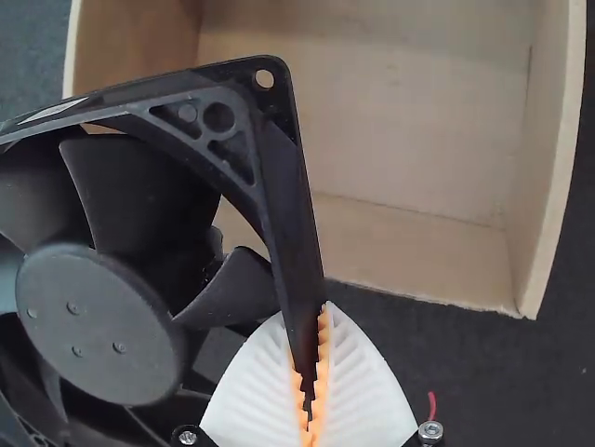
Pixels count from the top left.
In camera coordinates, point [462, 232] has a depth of 207 millimeters.
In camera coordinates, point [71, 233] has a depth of 115 millimeters.
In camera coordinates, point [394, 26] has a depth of 207 millimeters.
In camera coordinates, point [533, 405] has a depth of 232 millimeters.
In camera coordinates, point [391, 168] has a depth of 226 millimeters.
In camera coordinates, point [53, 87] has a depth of 283 millimeters.
